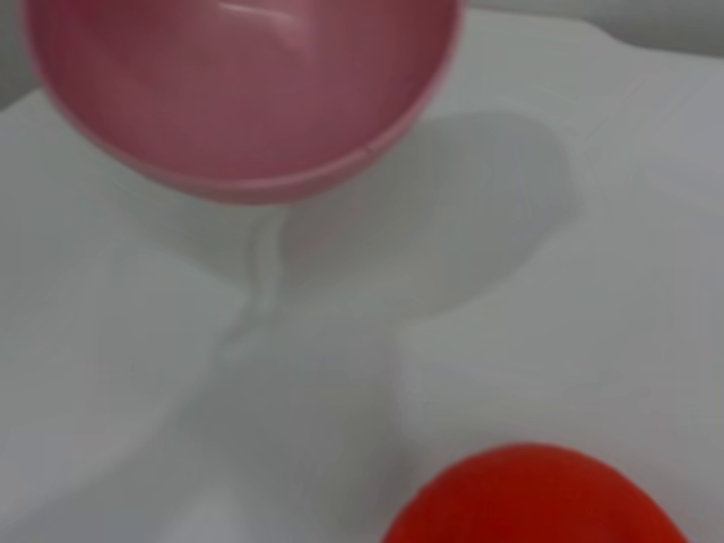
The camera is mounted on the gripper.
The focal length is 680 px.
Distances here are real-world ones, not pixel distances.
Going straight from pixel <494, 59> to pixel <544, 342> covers 22.7 centimetres.
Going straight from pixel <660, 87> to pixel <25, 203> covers 38.3 centimetres.
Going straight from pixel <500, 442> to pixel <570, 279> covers 8.3 centimetres.
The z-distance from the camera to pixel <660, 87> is 37.2 centimetres.
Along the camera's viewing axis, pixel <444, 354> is 28.0 centimetres out.
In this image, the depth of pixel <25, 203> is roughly 43.7 centimetres.
